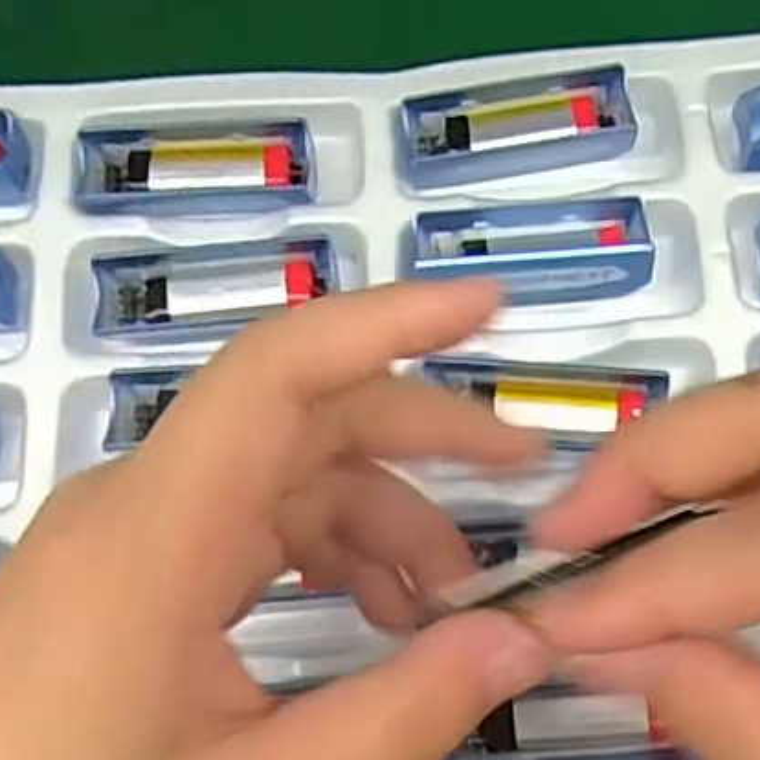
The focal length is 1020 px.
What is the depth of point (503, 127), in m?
0.355
